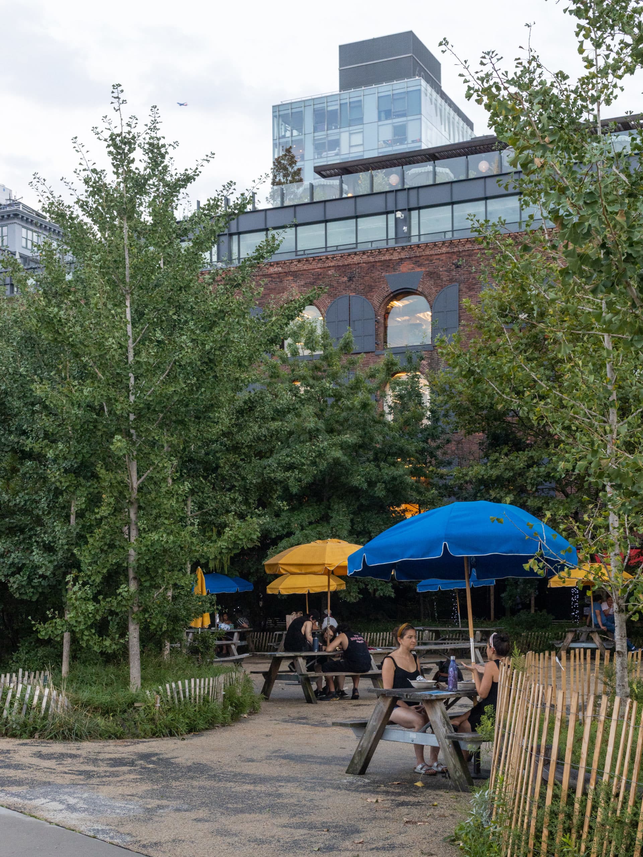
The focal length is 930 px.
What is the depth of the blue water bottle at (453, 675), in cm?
923.4
